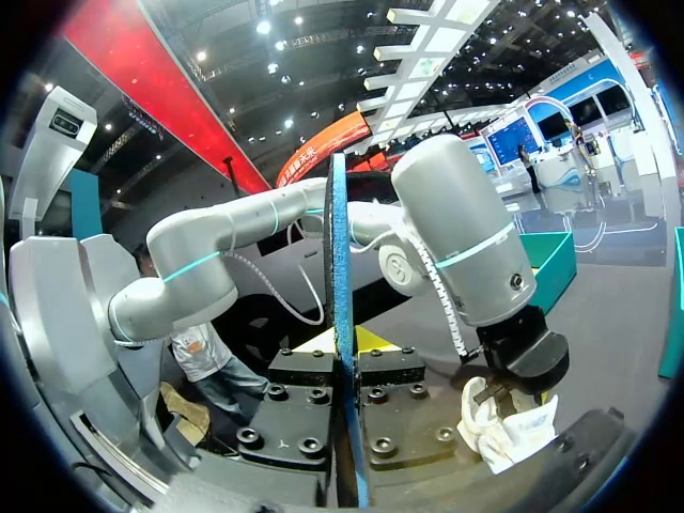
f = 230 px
1. Tell me which of the point at (447, 200) and the point at (258, 282) is more distant from the lens. Answer in a sentence.
The point at (258, 282) is deeper.
2. How much distance separates the camera from the point at (210, 124)? A rough figure will do. Tell me briefly.
Approximately 14 feet.
3. Compute the depth of the point at (524, 203) in camera coordinates. A rough figure will do. Answer in a sentence.
That's 14 feet.
